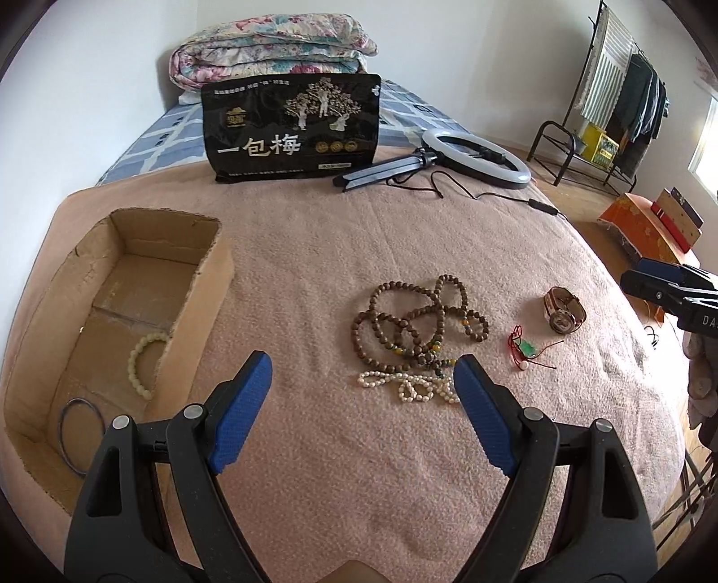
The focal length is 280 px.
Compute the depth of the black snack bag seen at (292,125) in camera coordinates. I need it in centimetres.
From the lens, the black snack bag seen at (292,125) is about 31.1 cm away.

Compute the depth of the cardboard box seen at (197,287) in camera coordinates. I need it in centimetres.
From the lens, the cardboard box seen at (197,287) is about 16.4 cm away.

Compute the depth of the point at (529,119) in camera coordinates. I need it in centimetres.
From the lens, the point at (529,119) is about 151.5 cm away.

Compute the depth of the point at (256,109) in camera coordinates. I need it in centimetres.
From the lens, the point at (256,109) is about 28.5 cm away.

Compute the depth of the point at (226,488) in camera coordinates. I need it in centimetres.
From the lens, the point at (226,488) is about 13.2 cm away.

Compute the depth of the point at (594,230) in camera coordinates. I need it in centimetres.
From the lens, the point at (594,230) is about 113.7 cm away.

